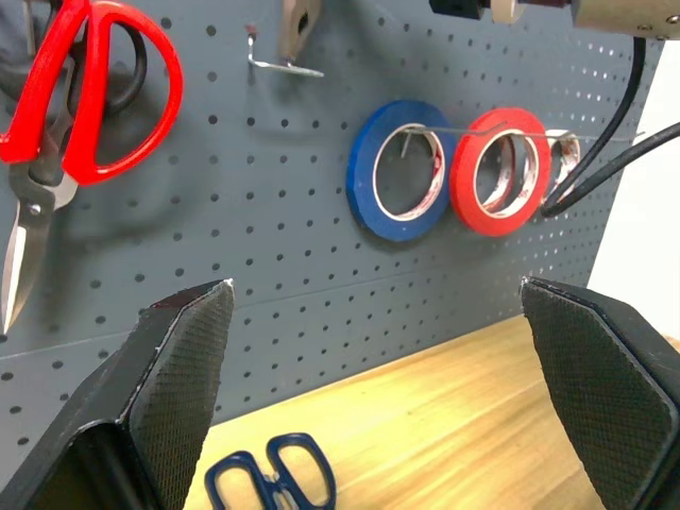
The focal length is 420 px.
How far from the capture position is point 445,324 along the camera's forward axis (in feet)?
1.590

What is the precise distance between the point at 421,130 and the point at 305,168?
3.93 inches

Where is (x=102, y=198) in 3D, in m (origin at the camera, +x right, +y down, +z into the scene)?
(-0.137, -0.034, 0.244)

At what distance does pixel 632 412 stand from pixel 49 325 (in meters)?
0.296

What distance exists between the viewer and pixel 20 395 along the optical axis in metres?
0.264

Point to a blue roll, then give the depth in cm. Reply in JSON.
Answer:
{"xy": [398, 170], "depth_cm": 35.4}

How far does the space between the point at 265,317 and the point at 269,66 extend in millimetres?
189

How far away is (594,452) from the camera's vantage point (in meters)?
0.075

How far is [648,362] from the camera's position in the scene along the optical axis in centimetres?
6.4

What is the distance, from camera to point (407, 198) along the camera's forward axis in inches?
14.54

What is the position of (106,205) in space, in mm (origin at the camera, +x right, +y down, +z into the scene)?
(-136, -30, 246)

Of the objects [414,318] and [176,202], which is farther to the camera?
[414,318]

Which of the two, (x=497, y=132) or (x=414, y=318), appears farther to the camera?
(x=414, y=318)

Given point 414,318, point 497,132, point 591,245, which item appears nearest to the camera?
point 497,132

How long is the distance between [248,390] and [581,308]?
327 millimetres

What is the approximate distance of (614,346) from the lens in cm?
7.0

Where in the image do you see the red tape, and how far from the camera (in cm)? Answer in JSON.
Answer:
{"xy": [500, 170], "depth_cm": 41.6}

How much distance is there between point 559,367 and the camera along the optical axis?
8.7 centimetres

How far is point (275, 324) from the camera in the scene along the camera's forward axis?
35.3cm
